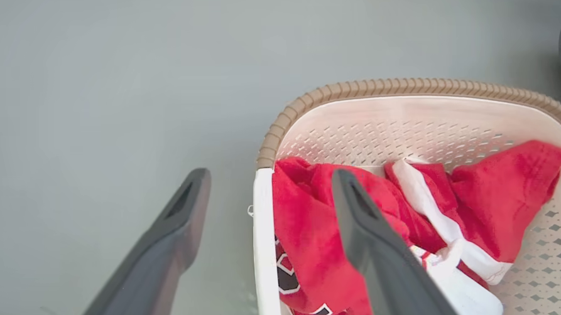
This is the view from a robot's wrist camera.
<question>How far away does point (431, 199) sit from the point where this was shot? [centimeters]</question>
<answer>Somewhere near 26.2 cm.</answer>
<question>Please verify whether the lens is less than 14 cm from point (51, 285). (yes/no)</question>
<answer>no</answer>
<question>the depth at point (448, 14)? [centimeters]</question>
<answer>Its depth is about 46.1 cm.</answer>
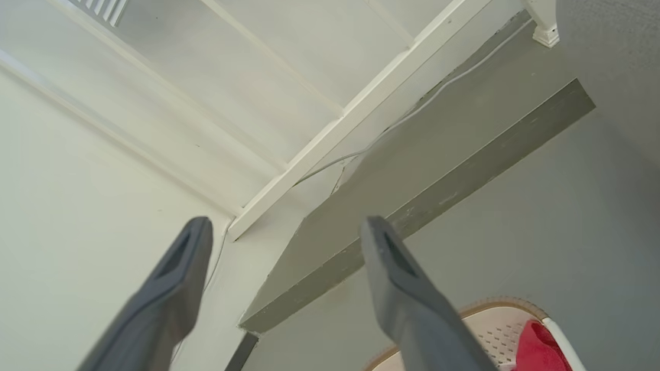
<question>How far away does point (540, 112) sit from the point where this was shot? [centimeters]</question>
<answer>Somewhere near 68.1 cm.</answer>
<question>Please verify whether the lens is less than 50 cm from point (294, 90). (yes/no)</question>
<answer>no</answer>
<question>the depth at point (378, 238)? [centimeters]</question>
<answer>Its depth is about 10.4 cm.</answer>
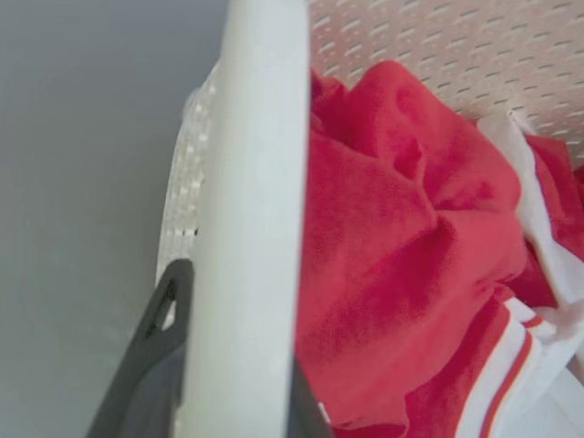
<question>How far away does point (367, 357) sit from the point where this was shot? [centimeters]</question>
<answer>Somewhere near 12.3 cm.</answer>
<question>Please verify whether the lens is less than 40 cm from point (540, 56). (yes/no)</question>
<answer>yes</answer>
<question>the depth at point (545, 405)? [centimeters]</question>
<answer>Its depth is about 20.1 cm.</answer>
